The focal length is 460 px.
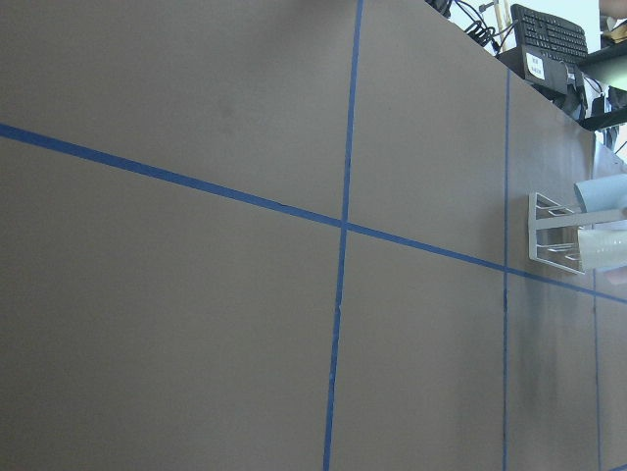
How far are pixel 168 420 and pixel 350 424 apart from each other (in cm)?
23.2

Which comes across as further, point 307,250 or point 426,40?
point 426,40

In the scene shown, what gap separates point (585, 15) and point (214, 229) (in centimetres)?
161.1

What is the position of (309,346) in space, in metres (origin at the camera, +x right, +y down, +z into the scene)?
(-0.006, 0.125, 0.525)

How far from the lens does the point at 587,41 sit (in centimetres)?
148.6

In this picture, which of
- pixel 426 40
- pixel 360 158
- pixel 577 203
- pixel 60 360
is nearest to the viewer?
pixel 60 360

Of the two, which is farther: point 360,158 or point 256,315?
point 360,158

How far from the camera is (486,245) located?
78.5cm

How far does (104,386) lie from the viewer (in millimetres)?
386

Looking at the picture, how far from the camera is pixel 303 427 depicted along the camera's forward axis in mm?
509

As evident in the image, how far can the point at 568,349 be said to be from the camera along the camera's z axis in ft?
3.112

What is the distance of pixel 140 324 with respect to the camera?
0.409 meters

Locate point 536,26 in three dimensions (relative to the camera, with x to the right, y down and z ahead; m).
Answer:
(0.584, -0.554, 1.193)

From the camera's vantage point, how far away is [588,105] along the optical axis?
130.5cm

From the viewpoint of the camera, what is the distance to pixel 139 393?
15.86 inches

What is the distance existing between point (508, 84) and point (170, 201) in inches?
28.98

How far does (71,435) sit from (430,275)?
496 mm

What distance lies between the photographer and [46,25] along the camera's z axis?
38.2cm

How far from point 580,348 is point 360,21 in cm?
82.4

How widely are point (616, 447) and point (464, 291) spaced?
2.300 feet

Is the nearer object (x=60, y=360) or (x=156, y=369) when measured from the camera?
(x=60, y=360)

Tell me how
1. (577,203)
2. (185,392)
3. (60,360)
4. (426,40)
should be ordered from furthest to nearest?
(577,203)
(426,40)
(185,392)
(60,360)

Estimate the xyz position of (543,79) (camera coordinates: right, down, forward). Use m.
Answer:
(0.543, -0.374, 1.076)
